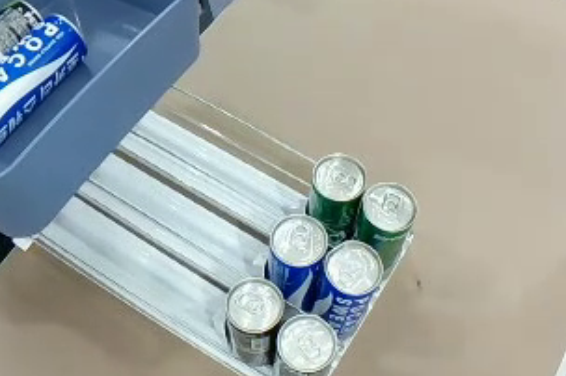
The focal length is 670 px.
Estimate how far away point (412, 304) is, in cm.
71.7
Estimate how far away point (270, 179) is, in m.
0.776
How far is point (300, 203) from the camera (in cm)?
76.1
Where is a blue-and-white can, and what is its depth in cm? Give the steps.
Location: (350, 283)
Edges: (322, 275), (370, 300)
Apparent span = √((370 - 322)² + (300 - 275)²) = 54 px
Actual span ≈ 4.8 cm
Depth = focal length · actual span / apparent span = 670 · 4.8 / 54 = 59.6 cm
